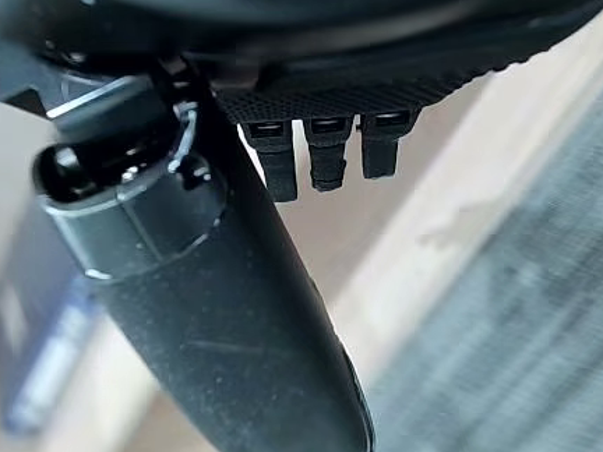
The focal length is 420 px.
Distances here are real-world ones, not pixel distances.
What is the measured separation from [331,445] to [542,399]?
0.600 m

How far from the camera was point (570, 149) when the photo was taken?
1.941 ft

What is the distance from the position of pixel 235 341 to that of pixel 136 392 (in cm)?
38.2

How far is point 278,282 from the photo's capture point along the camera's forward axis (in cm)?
6.7

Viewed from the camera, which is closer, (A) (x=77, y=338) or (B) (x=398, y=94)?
(B) (x=398, y=94)

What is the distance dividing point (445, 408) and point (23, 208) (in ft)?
2.184

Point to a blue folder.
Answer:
(30, 324)

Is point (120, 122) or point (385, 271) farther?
point (385, 271)

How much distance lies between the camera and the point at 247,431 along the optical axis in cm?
7.4

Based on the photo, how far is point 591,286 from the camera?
0.553 meters

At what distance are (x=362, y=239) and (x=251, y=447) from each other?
2.074 feet

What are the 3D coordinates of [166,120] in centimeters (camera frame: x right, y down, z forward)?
(-1.8, -1.4, 5.5)

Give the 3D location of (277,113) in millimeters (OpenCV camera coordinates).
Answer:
(-5, -20, 76)

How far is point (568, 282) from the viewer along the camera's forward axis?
568 mm

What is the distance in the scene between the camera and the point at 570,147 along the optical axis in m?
0.592

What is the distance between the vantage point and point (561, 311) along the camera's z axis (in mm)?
568

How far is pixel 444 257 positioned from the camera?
2.005ft
